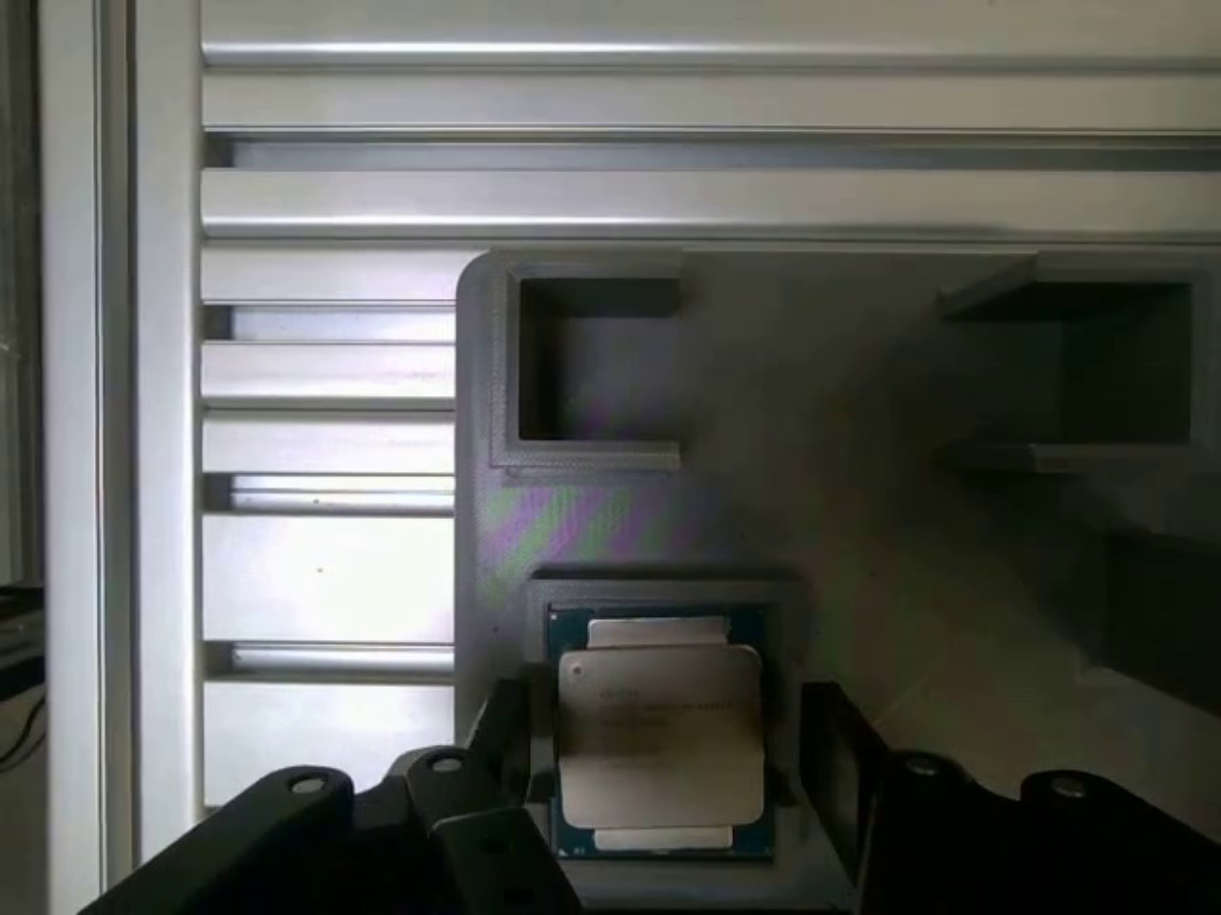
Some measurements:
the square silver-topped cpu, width 1.6 inches
